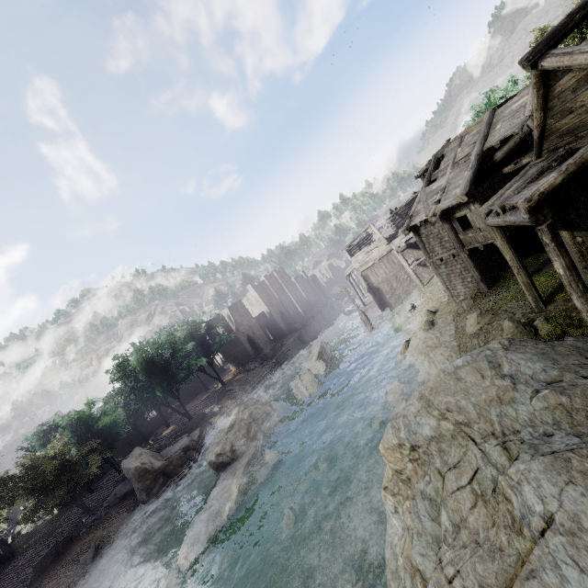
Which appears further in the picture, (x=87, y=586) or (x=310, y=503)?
(x=87, y=586)

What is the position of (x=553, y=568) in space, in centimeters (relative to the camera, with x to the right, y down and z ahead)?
(387, 409, 439)

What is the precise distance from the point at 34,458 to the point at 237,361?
28735 mm

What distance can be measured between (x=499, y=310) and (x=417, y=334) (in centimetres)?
575

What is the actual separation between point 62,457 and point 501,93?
53.5m

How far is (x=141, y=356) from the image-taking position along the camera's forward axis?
34031 mm

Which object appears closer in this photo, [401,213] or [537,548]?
[537,548]

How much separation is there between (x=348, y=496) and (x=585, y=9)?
1773 cm

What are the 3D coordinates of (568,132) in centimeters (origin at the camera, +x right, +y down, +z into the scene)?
(820, -482, 879)

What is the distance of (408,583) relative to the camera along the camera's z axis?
731 centimetres

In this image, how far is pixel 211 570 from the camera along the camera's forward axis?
1451cm

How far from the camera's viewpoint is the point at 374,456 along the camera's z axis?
14.4 meters

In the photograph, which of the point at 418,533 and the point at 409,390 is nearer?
the point at 418,533

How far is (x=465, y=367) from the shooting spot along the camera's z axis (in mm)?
9188

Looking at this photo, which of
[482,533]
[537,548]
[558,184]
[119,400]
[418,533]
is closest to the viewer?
[537,548]

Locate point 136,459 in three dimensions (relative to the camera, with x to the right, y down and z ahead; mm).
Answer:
(-13449, 14154, 25094)

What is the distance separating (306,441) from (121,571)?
1316 cm

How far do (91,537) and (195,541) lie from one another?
13119 mm

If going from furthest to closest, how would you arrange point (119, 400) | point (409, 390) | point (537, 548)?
point (119, 400) > point (409, 390) > point (537, 548)

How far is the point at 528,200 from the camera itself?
27.1 feet

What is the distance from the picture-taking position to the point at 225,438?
22234mm

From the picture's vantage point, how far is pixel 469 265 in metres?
18.0

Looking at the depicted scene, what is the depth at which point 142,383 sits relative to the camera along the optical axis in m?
34.3
